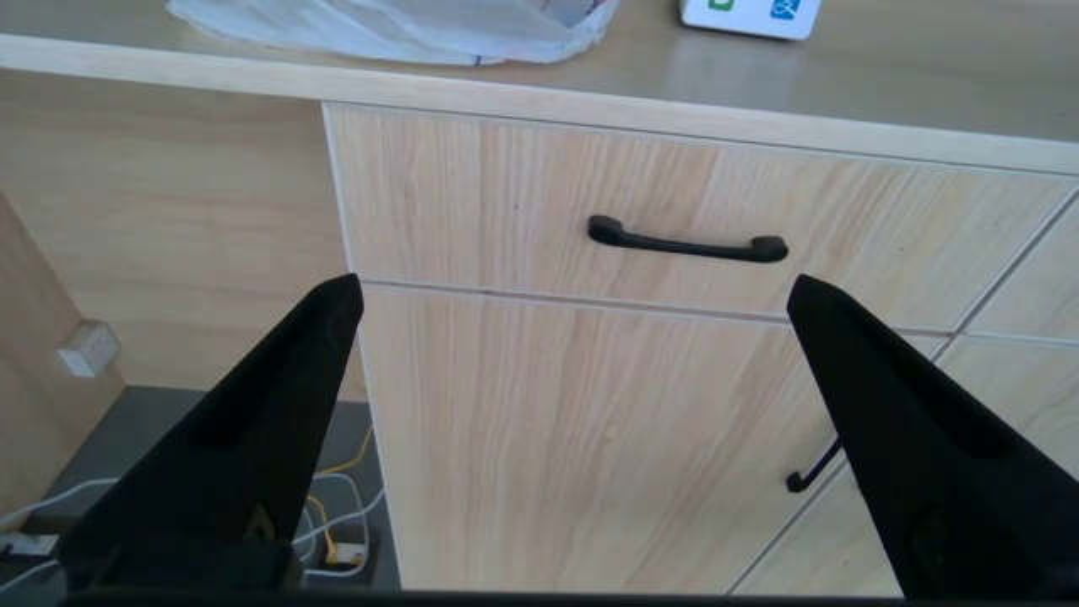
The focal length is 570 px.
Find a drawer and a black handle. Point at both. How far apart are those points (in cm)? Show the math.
Drawer: pixel (474, 193), depth ≈ 34.4 cm
Black handle: pixel (766, 250), depth ≈ 35.4 cm
Gap in the image plane ≈ 18.5 cm
Depth gap = 35.4 - 34.4 = 1.0 cm
Straight-line distance = √(gap in the image plane² + depth gap²) = √(18.5² + 1.0²) = 18.5 cm
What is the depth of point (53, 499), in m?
1.084
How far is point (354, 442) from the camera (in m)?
1.183
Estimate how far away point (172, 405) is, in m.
1.225
